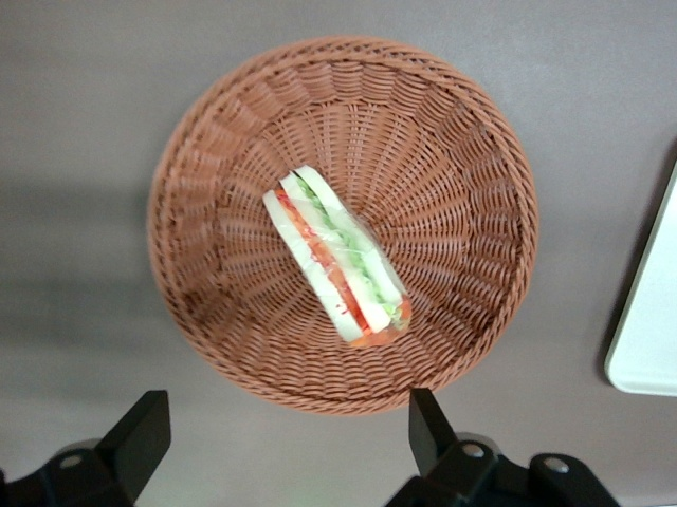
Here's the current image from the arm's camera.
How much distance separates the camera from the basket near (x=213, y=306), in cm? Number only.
34.3
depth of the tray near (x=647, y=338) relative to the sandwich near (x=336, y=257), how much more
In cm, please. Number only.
13.9
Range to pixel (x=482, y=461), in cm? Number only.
10.1
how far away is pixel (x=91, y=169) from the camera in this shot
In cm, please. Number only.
33.6
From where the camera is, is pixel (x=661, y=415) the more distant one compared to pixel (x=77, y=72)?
Yes.
